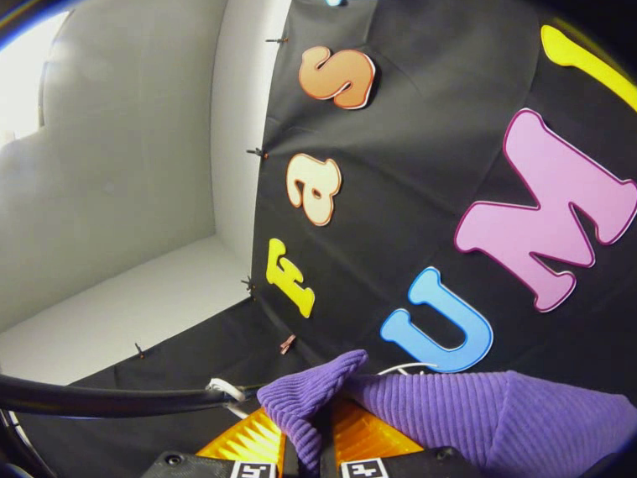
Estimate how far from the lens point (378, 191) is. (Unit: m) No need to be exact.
0.59m or so.
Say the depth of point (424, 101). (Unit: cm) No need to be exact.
Around 43cm.
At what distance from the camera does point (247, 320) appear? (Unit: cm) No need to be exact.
Estimated at 123cm.
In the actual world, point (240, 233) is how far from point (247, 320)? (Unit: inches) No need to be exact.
It's about 40in.
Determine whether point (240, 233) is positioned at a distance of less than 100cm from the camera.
No
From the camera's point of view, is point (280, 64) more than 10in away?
Yes
